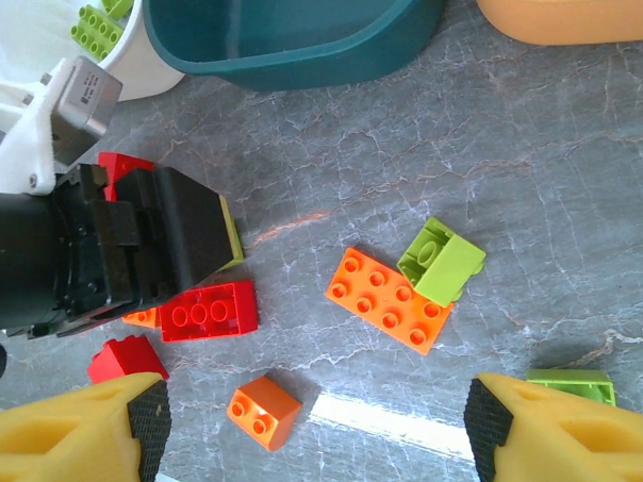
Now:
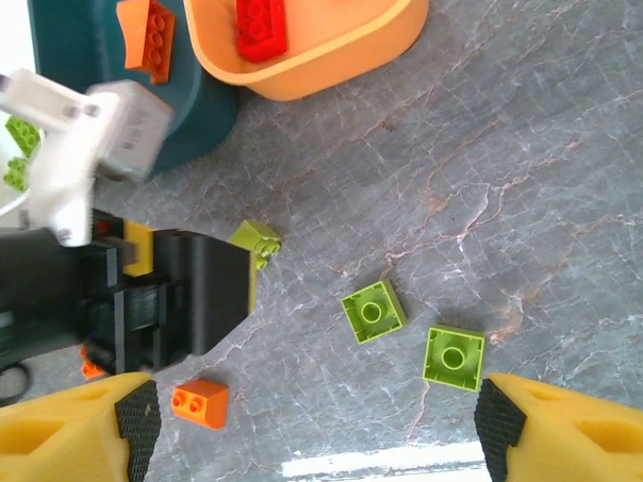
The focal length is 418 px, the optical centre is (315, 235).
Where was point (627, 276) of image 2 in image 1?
out of view
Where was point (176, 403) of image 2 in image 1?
[236, 411]
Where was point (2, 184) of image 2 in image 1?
[68, 37]
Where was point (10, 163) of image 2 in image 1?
[82, 12]
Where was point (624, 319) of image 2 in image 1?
out of view
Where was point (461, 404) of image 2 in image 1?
out of view
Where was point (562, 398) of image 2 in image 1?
on the gripper
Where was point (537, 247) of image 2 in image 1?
out of view
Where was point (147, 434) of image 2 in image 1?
on the gripper
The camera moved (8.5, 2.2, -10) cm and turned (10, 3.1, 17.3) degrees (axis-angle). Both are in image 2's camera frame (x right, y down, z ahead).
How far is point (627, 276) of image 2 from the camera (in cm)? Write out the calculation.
In image 1: out of view, so can't triangulate
Estimated depth ≈ 23.1 cm
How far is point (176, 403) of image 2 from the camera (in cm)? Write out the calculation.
In image 1: (236, 411)
Lens distortion: small
Without the rotation = (236, 411) rotated by (-10, -3.1, -17.3) degrees = (278, 527)
Parallax in y = 527 - 403 = 124 px
Pixels from centre = 527 - 235 = 292 px
Depth = (focal length · move down - pixels from centre · move ahead) / parallax = (418 · 2.2 - 292 · (-10)) / 124 = (919.6 - (-2920)) / 124 = 3839.6 / 124 = 31.0 cm
